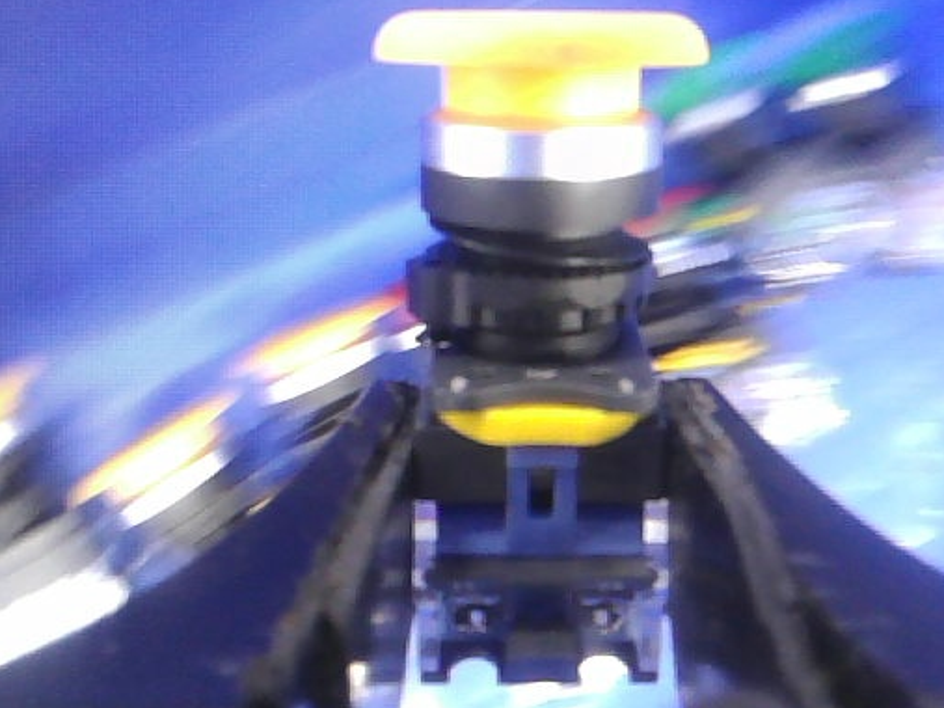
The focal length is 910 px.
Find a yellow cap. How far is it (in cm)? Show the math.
Pixel: (539, 69)
Edge pixels: (541, 10), (541, 127)
Size in the image = 127 - 10 = 117 px
Real size ≈ 1.2 cm
Distance from the camera = focal length · real size / size in the image = 910 · 1.2 / 117 = 9.3 cm
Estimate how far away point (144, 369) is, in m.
0.271
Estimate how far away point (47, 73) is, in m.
0.210
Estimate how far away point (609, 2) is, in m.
0.293
